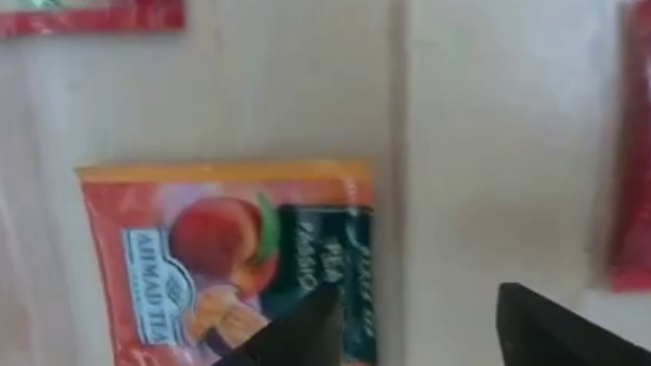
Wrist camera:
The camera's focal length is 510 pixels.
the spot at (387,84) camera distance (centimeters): 11.5
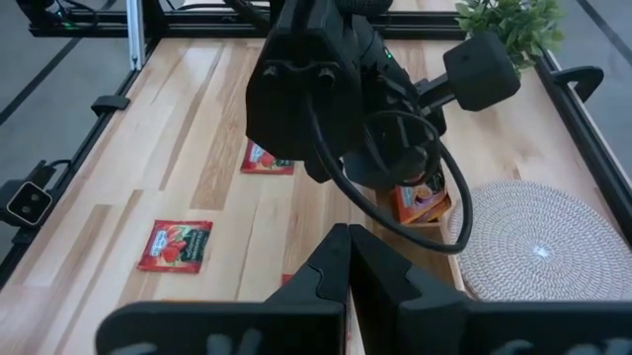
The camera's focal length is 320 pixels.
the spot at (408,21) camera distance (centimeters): 64.2
